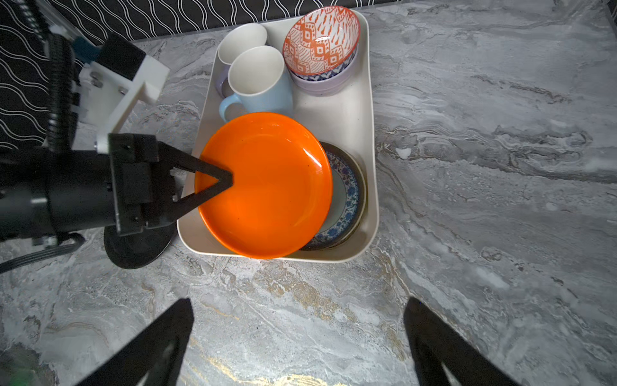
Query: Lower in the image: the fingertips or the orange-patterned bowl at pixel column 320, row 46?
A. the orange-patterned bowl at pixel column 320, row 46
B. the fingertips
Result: B
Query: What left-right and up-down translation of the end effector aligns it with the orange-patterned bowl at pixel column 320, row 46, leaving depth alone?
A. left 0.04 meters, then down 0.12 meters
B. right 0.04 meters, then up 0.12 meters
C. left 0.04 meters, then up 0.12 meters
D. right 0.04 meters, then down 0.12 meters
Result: B
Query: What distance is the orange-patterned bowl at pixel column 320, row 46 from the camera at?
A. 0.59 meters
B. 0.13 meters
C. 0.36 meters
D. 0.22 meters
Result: C
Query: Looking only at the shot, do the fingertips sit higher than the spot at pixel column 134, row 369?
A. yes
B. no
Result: A
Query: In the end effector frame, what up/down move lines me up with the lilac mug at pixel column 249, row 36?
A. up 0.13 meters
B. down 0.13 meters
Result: A
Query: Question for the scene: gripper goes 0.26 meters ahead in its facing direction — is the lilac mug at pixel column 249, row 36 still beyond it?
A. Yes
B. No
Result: A
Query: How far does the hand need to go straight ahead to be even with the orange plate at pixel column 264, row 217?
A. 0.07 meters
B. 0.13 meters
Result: B
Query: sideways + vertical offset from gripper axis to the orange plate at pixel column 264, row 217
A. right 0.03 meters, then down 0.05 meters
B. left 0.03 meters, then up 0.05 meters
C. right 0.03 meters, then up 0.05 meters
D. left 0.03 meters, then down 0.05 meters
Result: D
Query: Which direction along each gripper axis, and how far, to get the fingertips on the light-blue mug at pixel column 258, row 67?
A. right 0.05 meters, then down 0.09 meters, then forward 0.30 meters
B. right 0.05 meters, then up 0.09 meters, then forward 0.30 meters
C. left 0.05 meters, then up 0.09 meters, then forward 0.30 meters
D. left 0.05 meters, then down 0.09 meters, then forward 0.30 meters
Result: C
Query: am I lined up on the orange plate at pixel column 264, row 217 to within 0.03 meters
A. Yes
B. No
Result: B
